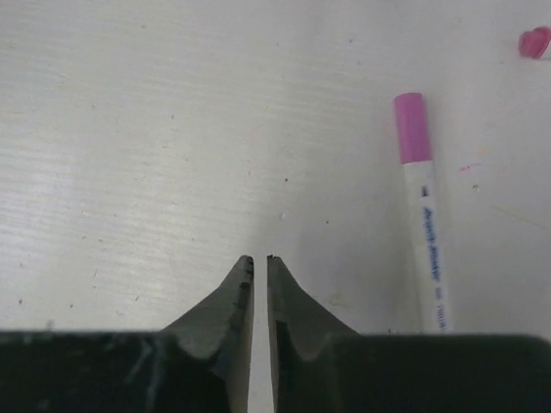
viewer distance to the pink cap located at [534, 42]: 16.7 cm
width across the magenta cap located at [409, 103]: 1.3 cm
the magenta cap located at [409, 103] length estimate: 3.1 cm
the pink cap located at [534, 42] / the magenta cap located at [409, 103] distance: 5.6 cm
